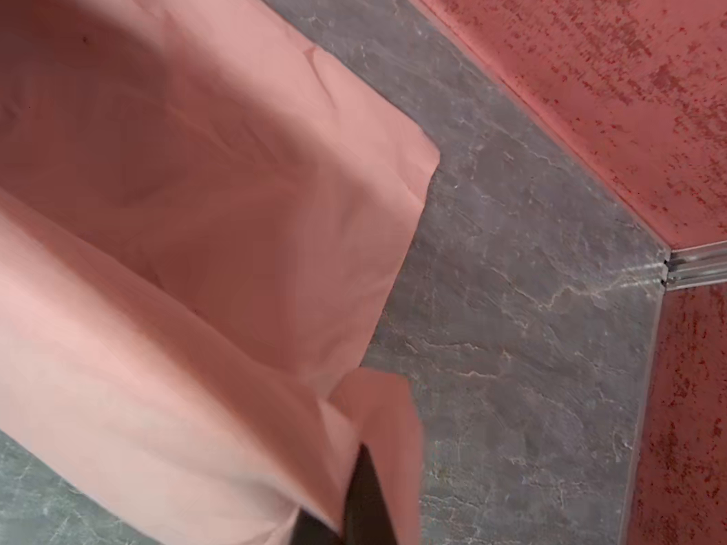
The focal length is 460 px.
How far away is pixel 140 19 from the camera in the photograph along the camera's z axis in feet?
0.988

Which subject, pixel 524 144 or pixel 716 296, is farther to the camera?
pixel 716 296

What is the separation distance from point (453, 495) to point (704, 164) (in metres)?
0.433

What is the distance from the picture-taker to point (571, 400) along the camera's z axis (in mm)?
485

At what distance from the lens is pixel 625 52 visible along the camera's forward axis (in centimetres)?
46.1

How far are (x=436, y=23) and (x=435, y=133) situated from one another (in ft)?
0.421

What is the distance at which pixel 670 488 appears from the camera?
547 mm

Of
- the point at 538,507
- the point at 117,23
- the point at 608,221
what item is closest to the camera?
the point at 117,23

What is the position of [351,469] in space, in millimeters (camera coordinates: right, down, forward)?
(-3, 33, 89)

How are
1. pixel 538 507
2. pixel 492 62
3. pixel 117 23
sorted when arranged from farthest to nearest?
pixel 492 62 → pixel 538 507 → pixel 117 23

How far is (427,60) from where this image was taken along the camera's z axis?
1.544 ft

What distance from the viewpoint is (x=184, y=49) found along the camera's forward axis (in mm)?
318

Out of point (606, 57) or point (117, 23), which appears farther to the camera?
point (606, 57)

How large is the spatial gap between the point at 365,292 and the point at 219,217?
0.418 feet

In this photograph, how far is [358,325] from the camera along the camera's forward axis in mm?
366

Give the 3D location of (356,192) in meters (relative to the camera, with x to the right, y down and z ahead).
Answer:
(-0.007, -0.063, 0.374)

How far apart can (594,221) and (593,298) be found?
87 millimetres

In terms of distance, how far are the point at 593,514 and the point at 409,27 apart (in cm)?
47.5

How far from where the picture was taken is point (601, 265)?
1.781ft

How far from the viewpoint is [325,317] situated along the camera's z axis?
1.144ft

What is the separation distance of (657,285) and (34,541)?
63.4cm

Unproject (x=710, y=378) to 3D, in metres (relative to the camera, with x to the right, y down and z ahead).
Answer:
(0.391, 0.107, 0.573)

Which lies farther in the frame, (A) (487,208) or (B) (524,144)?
(B) (524,144)
